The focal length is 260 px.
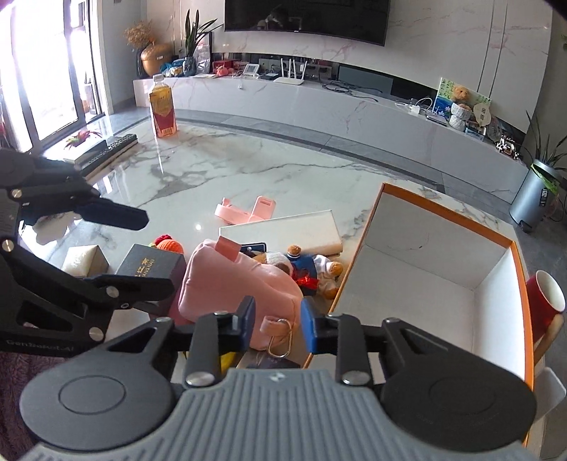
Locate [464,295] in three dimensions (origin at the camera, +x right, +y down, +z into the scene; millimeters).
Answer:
(308, 97, 357)

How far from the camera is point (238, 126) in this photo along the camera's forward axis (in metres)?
1.916

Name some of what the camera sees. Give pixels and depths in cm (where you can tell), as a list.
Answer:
- pink stand (243, 215): 41.3 cm
- bottle (163, 110): 65.1 cm
- small bear doll (305, 264): 33.2 cm
- orange box (425, 255): 37.8 cm
- flat white box (284, 231): 37.3 cm
- red cup (544, 294)

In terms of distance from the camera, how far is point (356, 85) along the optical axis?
1765 mm

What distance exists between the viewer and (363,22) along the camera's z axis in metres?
1.264

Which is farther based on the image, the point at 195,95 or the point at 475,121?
the point at 195,95

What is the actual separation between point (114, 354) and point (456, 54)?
2.067 m

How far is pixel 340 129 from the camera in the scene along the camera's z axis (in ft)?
5.798

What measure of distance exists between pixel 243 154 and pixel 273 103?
1.496 m

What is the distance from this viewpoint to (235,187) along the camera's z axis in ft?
1.738

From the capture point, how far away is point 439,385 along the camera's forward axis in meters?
0.046

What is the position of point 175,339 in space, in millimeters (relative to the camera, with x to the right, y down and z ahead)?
(-36, 35, 82)

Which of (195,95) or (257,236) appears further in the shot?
(195,95)

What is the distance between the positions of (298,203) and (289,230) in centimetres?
14.2

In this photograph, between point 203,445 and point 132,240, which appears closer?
point 203,445

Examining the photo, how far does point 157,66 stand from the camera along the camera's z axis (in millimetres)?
2128

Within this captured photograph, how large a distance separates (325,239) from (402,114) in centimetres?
155.3

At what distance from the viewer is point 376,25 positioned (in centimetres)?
124.5
